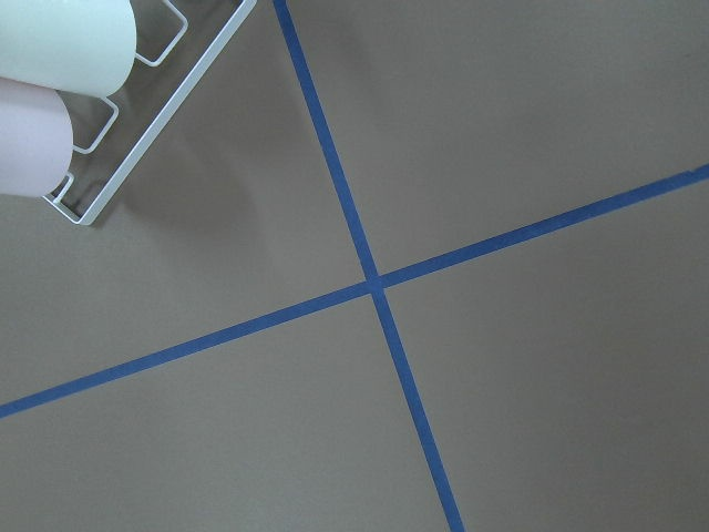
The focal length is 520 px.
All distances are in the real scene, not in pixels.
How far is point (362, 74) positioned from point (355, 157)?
0.063 metres

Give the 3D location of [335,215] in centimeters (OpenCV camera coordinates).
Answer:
(-1.5, -4.1, 39.0)

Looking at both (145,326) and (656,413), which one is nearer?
(656,413)

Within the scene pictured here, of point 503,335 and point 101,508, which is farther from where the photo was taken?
point 101,508

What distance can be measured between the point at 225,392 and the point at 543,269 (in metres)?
0.256

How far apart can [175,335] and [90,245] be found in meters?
0.103

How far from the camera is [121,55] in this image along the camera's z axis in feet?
1.027

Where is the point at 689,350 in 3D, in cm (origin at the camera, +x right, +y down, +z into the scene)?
(23.1, 5.7, 35.5)

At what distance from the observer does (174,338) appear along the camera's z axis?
40.7 centimetres

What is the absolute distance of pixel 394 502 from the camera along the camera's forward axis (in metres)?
0.382

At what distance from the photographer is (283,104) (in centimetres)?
39.7

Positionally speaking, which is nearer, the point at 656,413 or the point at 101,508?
the point at 656,413

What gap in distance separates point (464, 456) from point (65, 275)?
0.345 meters

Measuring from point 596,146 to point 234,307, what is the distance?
0.292m

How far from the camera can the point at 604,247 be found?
36.4 centimetres

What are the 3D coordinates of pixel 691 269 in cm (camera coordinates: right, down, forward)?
(23.3, 0.1, 35.6)

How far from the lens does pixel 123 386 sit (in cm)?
41.3

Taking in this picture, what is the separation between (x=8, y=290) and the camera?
0.428m

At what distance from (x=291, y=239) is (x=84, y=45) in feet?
0.593

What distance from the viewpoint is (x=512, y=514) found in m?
0.370

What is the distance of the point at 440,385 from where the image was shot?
0.378 m
